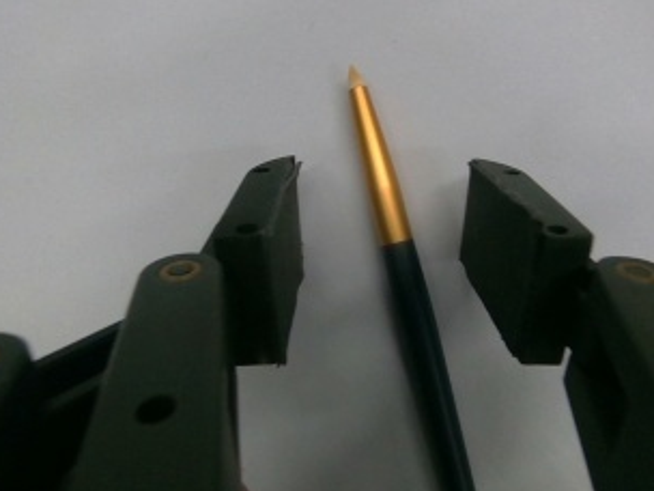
Looking at this photo, what's the depth of the slim paint brush at (x=407, y=274)? Tell me briefly.
Answer:
Somewhere near 10.3cm.
Report the depth value at pixel (x=424, y=20). Answer in a sentence.
Answer:
The depth is 10.7cm.
Estimate how far the slim paint brush at (x=407, y=274) lies from pixel (x=291, y=136) in the physical scene. Answer in a sentence.
Answer:
That's roughly 4.1cm.
Straight-line distance, pixel (x=121, y=283) to pixel (x=493, y=358)? Tell me briefly.
Answer:
Approximately 8.7cm.
How far back from the lens is pixel (x=291, y=136)? Tell me briefly.
Answer:
10.8cm or so.
What's the camera depth reading for pixel (x=295, y=74)? Tell me briefly.
Answer:
10.8cm, roughly.
What depth does the camera see pixel (x=392, y=143) at? Tell me briefly.
Answer:
Approximately 10.7cm.
